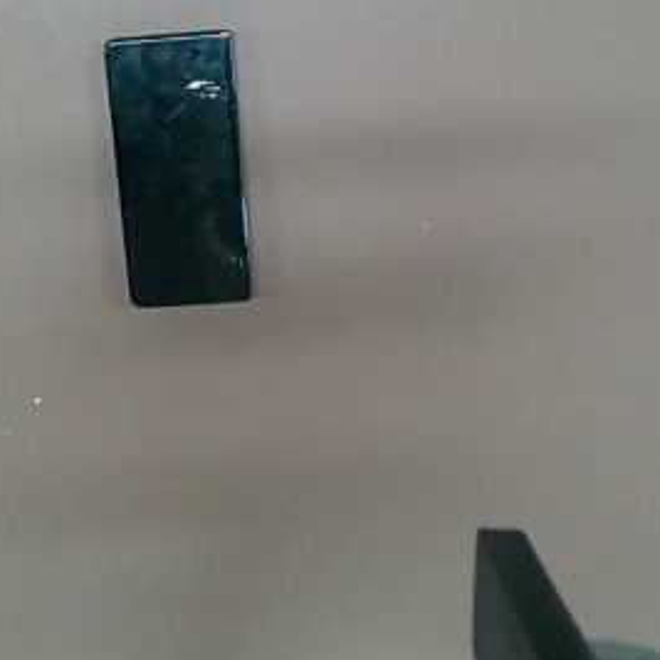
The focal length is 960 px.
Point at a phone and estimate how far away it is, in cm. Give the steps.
Position in the image: (169, 80)
Edges: (166, 36), (191, 302)
Apparent size = √((191 - 166)² + (302 - 36)²) = 267 px
Physical size ≈ 15.6 cm
Distance = focal length · physical size / apparent size = 960 · 15.6 / 267 = 56.1 cm
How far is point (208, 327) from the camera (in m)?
0.574
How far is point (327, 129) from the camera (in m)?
0.551
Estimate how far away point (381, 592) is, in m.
0.611
